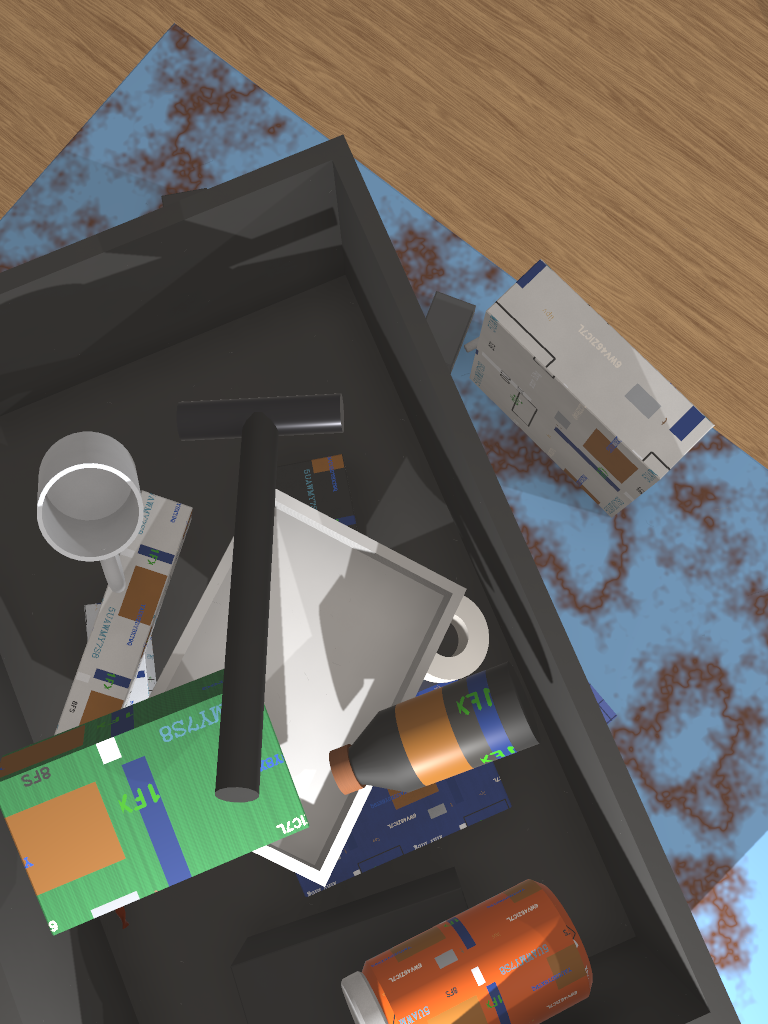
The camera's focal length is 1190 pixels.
Depth estimate for the box near column 137, row 804, please. (in millimeters) 703 mm
I'm checking: point column 283, row 966 further than 1000 mm from the camera? True or false? False
how far is it the bottle near column 439, row 734 to point column 622, row 823
(in millimeters) 124 mm
What distance is the bottle near column 439, row 734 from the camera at (millimeters)? 743 mm
If I'm looking through this camera, how far away is the hammer near column 251, row 561 (millimeters)? 731 mm
Let me know the depth of point column 447, row 796. (in millimeters) 866 mm
